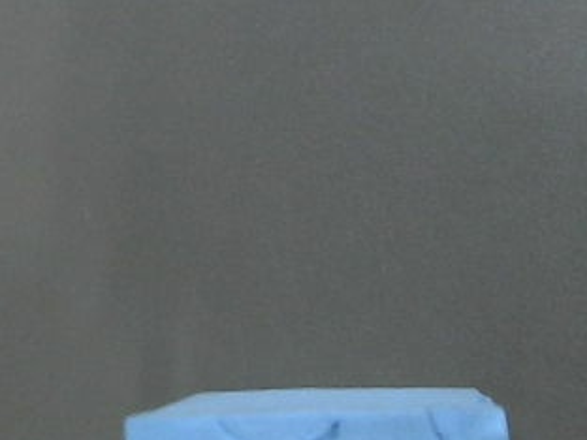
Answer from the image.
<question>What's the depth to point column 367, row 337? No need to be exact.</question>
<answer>Approximately 198 mm.</answer>
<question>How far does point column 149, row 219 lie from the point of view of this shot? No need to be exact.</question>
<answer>Around 207 mm.</answer>
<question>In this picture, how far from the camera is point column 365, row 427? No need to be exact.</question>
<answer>Maybe 137 mm.</answer>
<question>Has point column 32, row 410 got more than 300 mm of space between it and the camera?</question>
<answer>no</answer>
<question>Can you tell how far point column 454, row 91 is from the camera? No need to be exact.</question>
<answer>About 202 mm.</answer>
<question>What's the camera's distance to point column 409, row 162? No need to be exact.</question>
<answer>About 201 mm.</answer>
